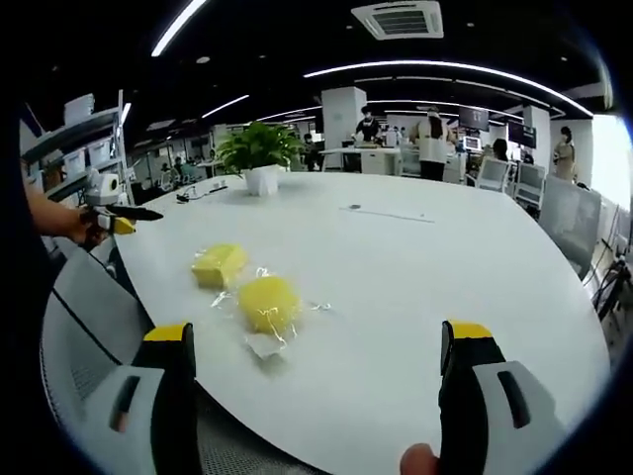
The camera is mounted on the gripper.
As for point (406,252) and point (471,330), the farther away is point (406,252).
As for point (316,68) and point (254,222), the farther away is point (316,68).
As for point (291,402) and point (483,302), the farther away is point (483,302).
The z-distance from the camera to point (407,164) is 2918 millimetres.
